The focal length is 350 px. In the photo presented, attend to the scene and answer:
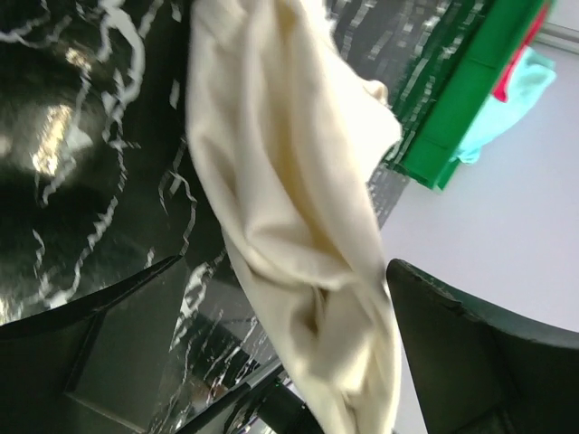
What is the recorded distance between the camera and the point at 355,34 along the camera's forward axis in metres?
0.224

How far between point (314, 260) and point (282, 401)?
0.483m

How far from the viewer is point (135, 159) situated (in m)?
0.135

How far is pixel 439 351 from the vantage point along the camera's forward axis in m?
0.099

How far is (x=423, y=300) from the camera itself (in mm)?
111

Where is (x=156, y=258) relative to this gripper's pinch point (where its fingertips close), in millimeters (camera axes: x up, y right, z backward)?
(0, -66, -29)

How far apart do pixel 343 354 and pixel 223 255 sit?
0.112 m

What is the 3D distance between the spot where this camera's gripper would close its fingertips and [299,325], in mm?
30

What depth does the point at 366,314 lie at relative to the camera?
0.150 metres

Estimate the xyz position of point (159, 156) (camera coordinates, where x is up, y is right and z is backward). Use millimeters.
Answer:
(26, -54, -145)

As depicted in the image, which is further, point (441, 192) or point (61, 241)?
point (441, 192)

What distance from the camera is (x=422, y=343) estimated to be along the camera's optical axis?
112 millimetres

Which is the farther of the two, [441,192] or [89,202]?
[441,192]

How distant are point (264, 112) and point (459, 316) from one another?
9.4 cm

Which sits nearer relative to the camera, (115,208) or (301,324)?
(115,208)

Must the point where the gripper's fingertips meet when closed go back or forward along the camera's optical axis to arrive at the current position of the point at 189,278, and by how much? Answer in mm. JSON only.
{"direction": "forward", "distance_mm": 65}

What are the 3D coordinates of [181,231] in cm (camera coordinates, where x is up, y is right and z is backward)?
(-0.6, -5.7, -18.3)

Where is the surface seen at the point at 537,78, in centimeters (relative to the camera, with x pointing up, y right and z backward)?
(24.5, 42.6, -60.1)

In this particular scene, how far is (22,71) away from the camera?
91 mm

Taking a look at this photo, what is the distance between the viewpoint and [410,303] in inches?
4.85

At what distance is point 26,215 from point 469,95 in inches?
21.42

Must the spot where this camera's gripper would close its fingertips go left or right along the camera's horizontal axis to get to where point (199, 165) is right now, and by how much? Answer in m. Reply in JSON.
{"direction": "left", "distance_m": 0.034}

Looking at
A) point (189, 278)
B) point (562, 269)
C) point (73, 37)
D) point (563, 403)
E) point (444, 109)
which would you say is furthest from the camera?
point (562, 269)

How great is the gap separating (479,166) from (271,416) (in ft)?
2.016

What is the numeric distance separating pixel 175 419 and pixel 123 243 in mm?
245

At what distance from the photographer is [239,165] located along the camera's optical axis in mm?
135

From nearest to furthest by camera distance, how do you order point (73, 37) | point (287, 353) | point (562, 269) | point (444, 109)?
1. point (73, 37)
2. point (287, 353)
3. point (444, 109)
4. point (562, 269)
